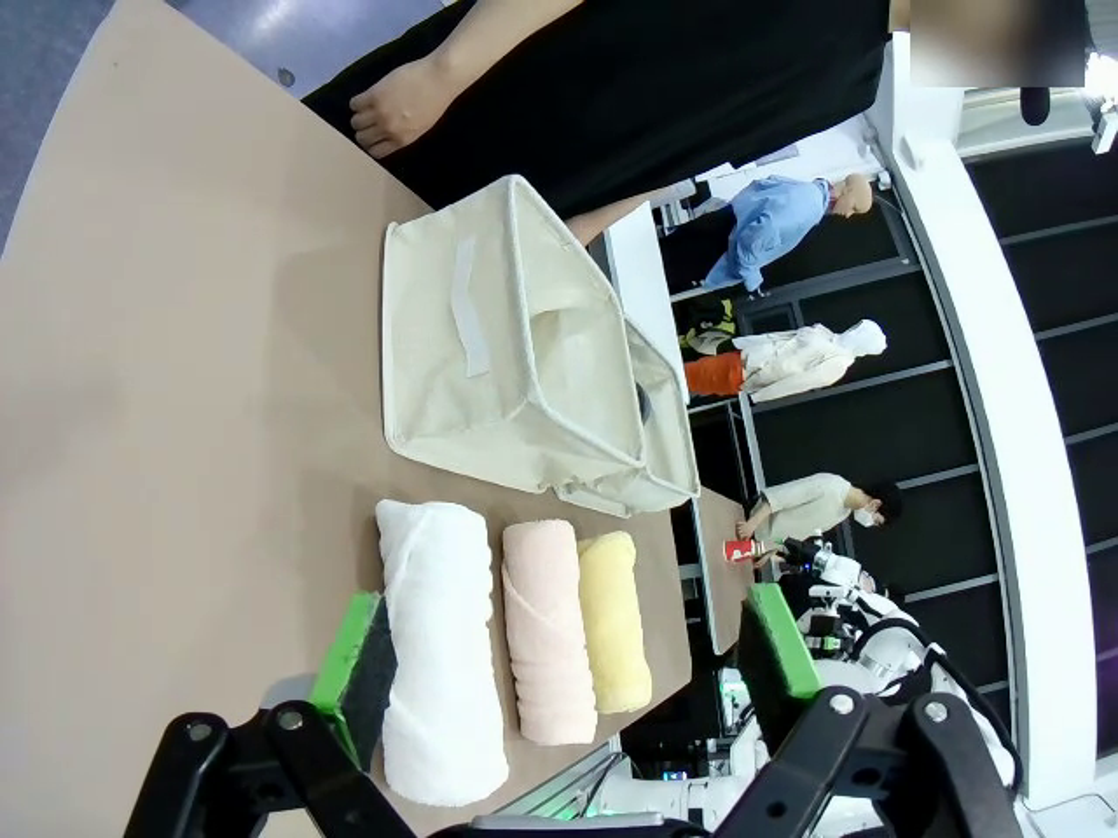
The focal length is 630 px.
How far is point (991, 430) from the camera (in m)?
3.255
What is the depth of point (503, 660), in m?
0.560
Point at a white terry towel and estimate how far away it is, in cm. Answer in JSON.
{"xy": [444, 723], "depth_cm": 36.7}
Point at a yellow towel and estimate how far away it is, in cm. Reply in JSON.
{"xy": [607, 585], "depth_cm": 70.7}
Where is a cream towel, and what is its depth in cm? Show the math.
Location: (542, 550)
Edges: (509, 638), (582, 630)
Size in pixels = sqrt((582 - 509)**2 + (638 - 630)**2) = 73 px
True size ~ 6.9 cm
Depth = focal length * true size / size in pixels = 630 * 6.9 / 73 = 59.5 cm
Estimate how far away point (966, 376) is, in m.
3.460
